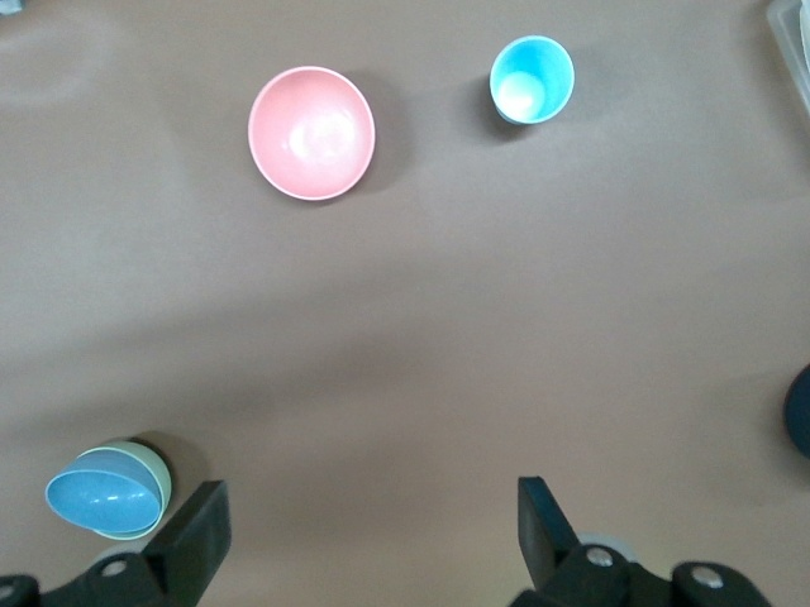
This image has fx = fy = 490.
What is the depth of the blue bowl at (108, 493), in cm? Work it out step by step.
Real size: about 12.7 cm
Edge pixels: (46, 491), (158, 491)
Size in the image = 158 - 46 = 112 px
Depth = focal length * real size / size in the image = 490 * 12.7 / 112 = 55.6 cm
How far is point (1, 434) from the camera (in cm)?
69.0
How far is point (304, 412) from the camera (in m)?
0.641
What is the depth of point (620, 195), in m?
0.544
